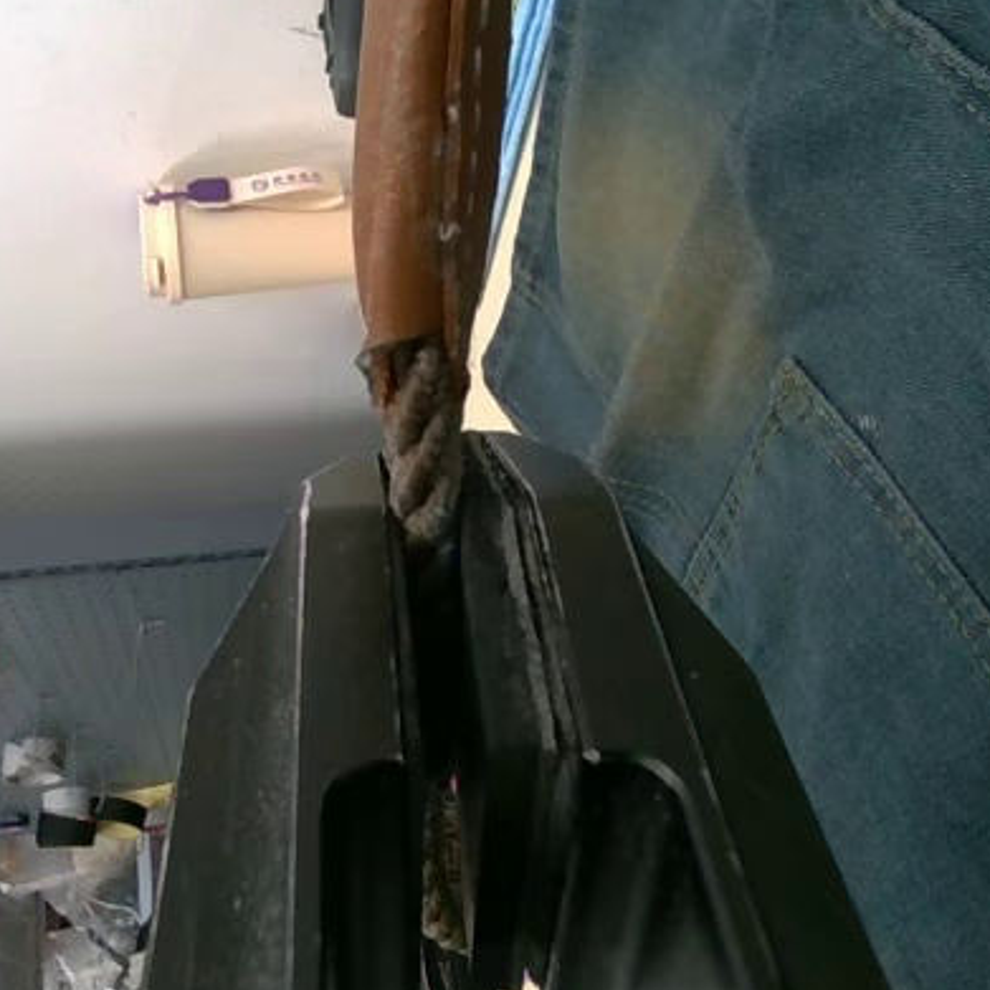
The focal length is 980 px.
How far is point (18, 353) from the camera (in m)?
0.86
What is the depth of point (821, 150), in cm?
24.8
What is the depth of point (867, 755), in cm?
25.3
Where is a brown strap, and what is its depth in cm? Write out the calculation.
Pixel: (434, 69)
Opposite edges: (358, 118), (499, 130)
Apparent size = sqrt((499 - 358)^2 + (130 - 118)^2) = 142 px
Real size ≈ 1.0 cm
Depth = focal length * real size / apparent size = 980 * 1.0 / 142 = 6.9 cm
